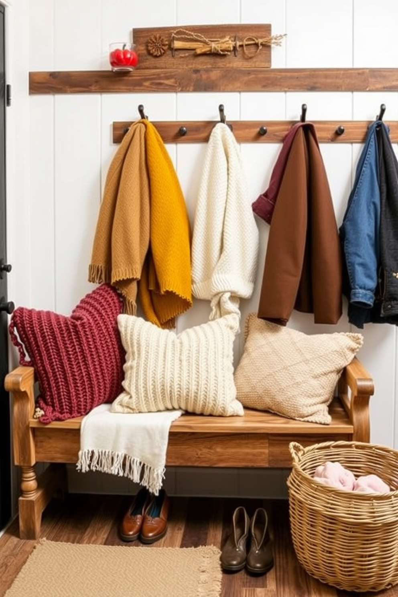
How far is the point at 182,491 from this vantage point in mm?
2836

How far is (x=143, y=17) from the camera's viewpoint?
2.69 meters

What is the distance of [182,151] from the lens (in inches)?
107

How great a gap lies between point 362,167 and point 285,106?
0.37 m

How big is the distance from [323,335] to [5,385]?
1.08 metres

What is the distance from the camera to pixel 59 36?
2713mm

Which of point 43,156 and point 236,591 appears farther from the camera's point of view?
point 43,156

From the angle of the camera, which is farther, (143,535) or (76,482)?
(76,482)

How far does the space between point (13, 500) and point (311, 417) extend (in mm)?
1101

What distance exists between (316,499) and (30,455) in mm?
944

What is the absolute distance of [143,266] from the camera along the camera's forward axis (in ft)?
8.69

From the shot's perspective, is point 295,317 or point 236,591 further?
point 295,317

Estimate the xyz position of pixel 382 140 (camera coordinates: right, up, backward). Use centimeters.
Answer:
(64, 55, -257)

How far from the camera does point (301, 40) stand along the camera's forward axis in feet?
8.70

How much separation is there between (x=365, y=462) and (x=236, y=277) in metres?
0.76

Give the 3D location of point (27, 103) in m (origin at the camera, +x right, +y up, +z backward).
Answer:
(-0.64, 0.72, -2.72)

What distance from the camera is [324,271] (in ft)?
8.30

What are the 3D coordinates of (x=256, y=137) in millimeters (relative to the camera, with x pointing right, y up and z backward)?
(208, 585, -2674)

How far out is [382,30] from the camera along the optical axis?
263 centimetres

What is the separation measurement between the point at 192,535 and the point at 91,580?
44cm

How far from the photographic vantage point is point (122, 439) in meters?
2.36
